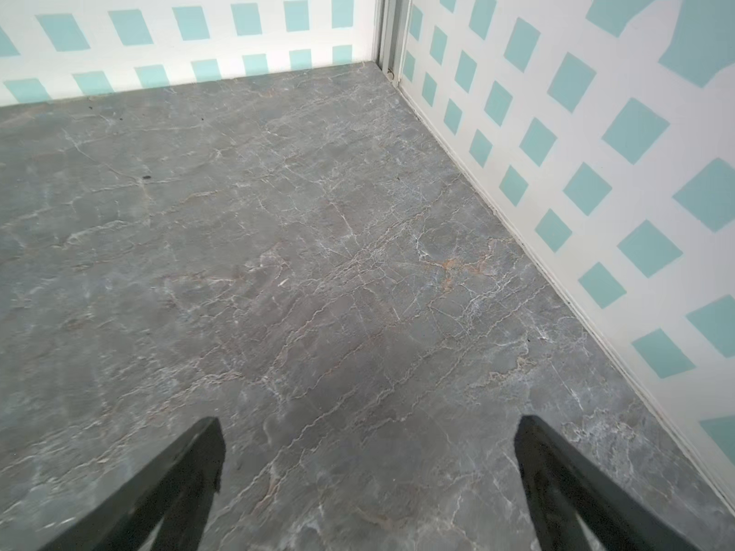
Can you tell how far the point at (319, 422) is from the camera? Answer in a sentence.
The depth of the point at (319, 422) is 0.182m.
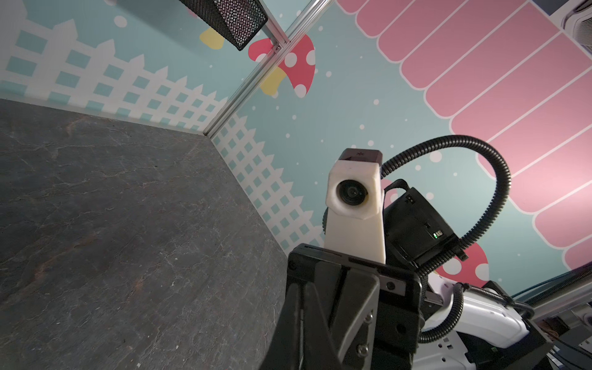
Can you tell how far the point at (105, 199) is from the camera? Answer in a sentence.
The depth of the point at (105, 199) is 0.379m.
